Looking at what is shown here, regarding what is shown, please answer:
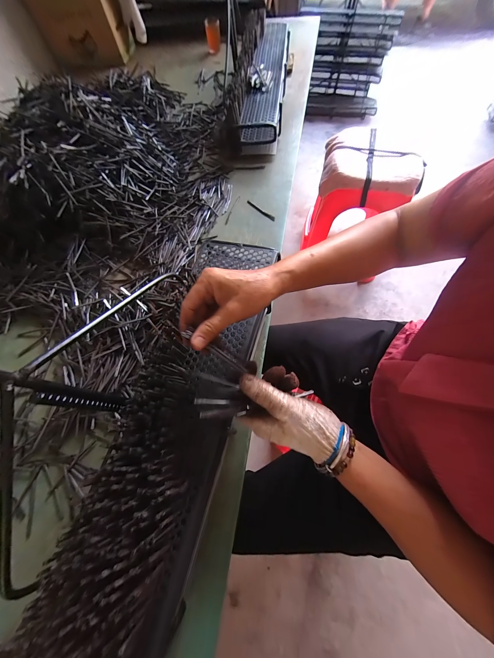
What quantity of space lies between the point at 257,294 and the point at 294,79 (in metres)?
1.058

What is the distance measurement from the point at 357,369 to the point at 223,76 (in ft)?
3.803

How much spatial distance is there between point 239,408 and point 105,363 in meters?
0.309

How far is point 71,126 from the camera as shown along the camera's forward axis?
521 millimetres

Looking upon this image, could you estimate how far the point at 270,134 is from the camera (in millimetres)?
599

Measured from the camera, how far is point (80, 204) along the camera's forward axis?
1.679 ft

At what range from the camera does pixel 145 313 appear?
45.0cm

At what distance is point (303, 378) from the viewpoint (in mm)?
449

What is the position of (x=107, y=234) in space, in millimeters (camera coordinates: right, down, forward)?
(-327, -220, 534)

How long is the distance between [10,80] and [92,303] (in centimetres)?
121.3

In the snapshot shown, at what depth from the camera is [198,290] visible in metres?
0.241

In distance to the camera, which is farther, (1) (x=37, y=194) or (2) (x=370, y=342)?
(1) (x=37, y=194)

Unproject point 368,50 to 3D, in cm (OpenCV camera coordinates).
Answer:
(87.9, -202.0, 165.2)

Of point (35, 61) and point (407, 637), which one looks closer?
point (407, 637)

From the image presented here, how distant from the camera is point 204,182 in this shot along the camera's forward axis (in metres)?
0.615

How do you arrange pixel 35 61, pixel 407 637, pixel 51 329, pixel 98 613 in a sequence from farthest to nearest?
pixel 35 61 → pixel 407 637 → pixel 51 329 → pixel 98 613

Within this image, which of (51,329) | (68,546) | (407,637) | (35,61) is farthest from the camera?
(35,61)

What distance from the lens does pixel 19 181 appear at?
17.99 inches

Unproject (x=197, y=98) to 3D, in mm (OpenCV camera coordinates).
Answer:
(-177, -826, 818)

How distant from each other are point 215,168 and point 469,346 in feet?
2.295

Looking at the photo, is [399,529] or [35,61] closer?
[399,529]

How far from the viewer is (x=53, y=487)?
36.1 cm

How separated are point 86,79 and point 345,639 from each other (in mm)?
2285
